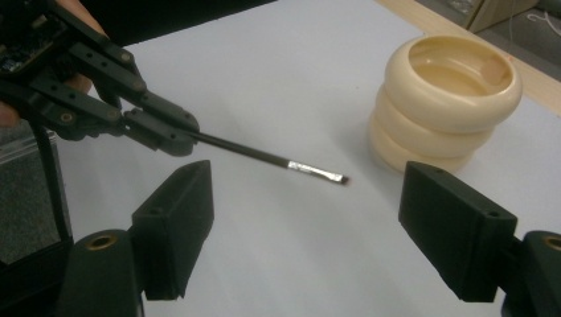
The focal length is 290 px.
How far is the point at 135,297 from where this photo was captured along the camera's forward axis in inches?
1.94

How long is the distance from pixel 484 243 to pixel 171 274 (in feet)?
0.246

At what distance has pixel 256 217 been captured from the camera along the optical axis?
25.8 centimetres

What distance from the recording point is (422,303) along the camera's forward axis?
0.217 metres

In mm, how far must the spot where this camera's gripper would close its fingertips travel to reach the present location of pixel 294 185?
165

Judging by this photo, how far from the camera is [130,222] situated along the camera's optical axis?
0.837 feet

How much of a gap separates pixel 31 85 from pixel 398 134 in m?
0.258

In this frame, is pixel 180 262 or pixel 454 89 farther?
pixel 454 89

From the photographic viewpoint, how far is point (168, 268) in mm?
67

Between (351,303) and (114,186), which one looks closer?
(351,303)

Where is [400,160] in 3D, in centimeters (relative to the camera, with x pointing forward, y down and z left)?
(26.6, 0.1, -11.2)

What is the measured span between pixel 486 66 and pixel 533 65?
1.712 metres

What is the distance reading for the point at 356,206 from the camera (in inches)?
10.38

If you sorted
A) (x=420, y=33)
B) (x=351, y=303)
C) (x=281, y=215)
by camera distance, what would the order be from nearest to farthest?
(x=351, y=303) → (x=281, y=215) → (x=420, y=33)

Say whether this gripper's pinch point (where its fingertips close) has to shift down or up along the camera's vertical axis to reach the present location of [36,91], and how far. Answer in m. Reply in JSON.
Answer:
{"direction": "up", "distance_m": 0.045}

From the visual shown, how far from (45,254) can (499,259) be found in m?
0.306

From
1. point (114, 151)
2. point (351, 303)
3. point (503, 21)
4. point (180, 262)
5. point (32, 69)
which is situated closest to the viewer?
point (180, 262)

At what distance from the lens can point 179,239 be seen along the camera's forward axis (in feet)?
0.230

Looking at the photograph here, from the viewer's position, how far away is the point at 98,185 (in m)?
0.276

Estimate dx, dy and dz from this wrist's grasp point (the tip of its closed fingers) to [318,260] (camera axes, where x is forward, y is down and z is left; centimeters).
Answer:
(12.4, 7.5, -2.3)

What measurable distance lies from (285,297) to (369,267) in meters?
0.073

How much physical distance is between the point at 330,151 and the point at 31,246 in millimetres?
1076

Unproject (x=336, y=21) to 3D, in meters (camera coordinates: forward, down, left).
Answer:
(0.441, -0.213, -0.089)

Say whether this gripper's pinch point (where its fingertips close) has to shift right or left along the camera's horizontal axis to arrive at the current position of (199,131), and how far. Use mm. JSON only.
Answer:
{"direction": "left", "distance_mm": 59}

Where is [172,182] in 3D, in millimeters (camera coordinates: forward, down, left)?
(80, 7, 30)

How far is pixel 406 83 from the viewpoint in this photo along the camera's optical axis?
8.72 inches

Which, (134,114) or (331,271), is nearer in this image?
(134,114)
